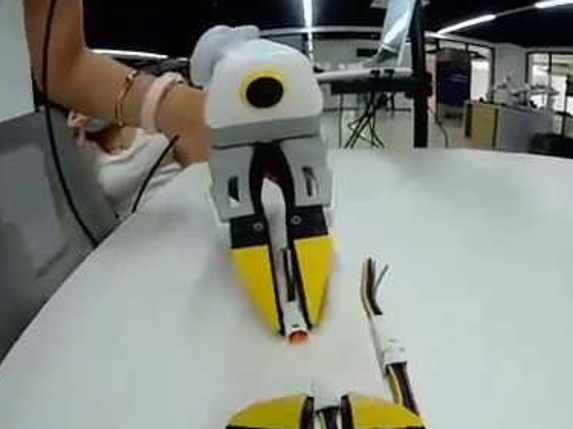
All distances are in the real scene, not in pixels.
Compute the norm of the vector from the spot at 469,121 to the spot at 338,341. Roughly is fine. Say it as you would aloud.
Five hundred thirty-three centimetres

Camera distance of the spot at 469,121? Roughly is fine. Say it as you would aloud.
Four hundred thirty-seven centimetres

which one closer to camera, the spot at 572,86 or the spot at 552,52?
The spot at 572,86

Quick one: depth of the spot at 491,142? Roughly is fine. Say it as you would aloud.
Three hundred ninety-three centimetres

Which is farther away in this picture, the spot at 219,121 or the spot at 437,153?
The spot at 437,153

